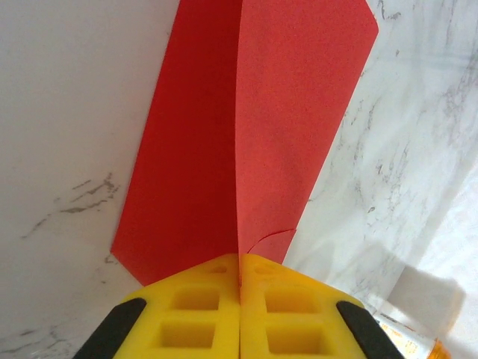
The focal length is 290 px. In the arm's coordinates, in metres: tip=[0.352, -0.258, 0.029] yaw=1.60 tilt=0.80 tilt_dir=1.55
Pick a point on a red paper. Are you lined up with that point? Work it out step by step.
Red paper: at (254, 112)
Going straight down, the gripper lands at: (217, 251)
Error right in the picture ≈ 0.019 m
Error up in the picture ≈ 0.044 m
Picture right, in the arm's axes = (cos(yaw), sin(yaw)) = (cos(1.60), sin(1.60)) = (-0.029, 1.000)
Picture up, in the arm's axes = (-sin(yaw), cos(yaw)) = (-1.000, -0.029)
Move = error right × picture right + error up × picture up = 0.019 × (-0.029, 1.000) + 0.044 × (-1.000, -0.029) = (-0.045, 0.018) m
Goal = tip + move = (0.352, -0.258) + (-0.045, 0.018) = (0.307, -0.240) m
Distance to move = √((-0.045)² + 0.018²) = 0.048 m
Lined up (within 0.02 m)? 0.048 ≥ 0.02, so no
